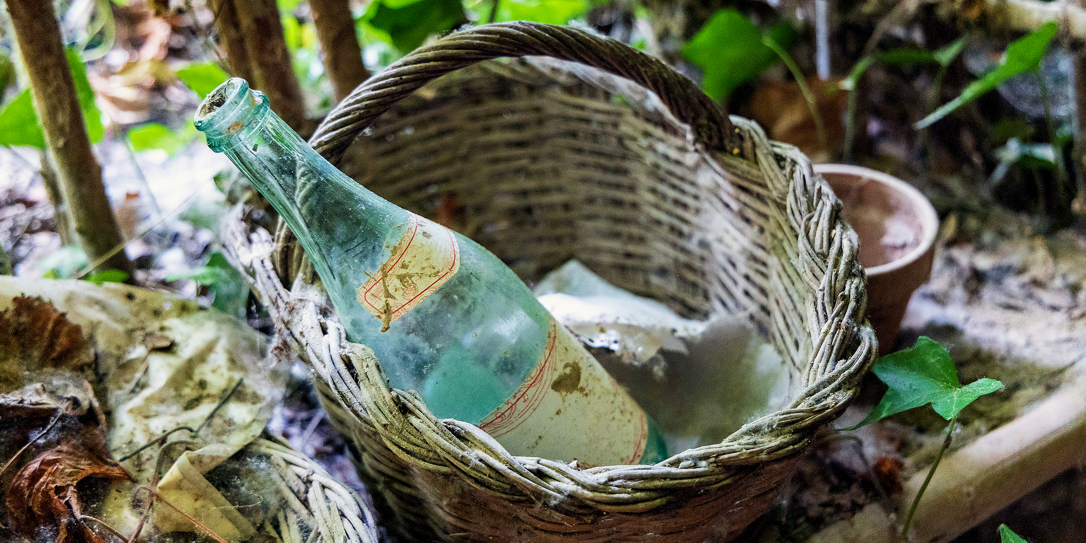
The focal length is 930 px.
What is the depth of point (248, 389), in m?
0.53
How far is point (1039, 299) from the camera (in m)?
0.67
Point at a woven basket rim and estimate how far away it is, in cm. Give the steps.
Position in the image: (555, 476)
Edges: (278, 335), (870, 335)
Apparent span = 870 - 278 = 592 px
Physical span ~ 26.4 cm
Distance from the camera = focal length * physical span / apparent span = 930 * 26.4 / 592 = 41.5 cm
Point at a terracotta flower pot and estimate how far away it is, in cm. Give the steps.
Position in the image: (886, 240)
Edges: (869, 169), (893, 346)
Apparent span = sqrt((893 - 869)**2 + (346 - 169)**2) = 179 px
Physical span ~ 12.3 cm
Distance from the camera = focal length * physical span / apparent span = 930 * 12.3 / 179 = 63.9 cm
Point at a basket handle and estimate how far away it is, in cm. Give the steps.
Position in the image: (518, 44)
Edges: (323, 122), (704, 92)
Apparent span = sqrt((704 - 323)**2 + (122 - 92)**2) = 382 px
Physical span ~ 20.3 cm
Distance from the camera = focal length * physical span / apparent span = 930 * 20.3 / 382 = 49.4 cm
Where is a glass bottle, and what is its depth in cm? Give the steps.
Position in the image: (433, 303)
Edges: (202, 104), (652, 463)
Apparent span = sqrt((652 - 202)**2 + (463 - 104)**2) = 576 px
Physical span ~ 28.4 cm
Distance from the camera = focal length * physical span / apparent span = 930 * 28.4 / 576 = 45.9 cm
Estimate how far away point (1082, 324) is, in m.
0.64
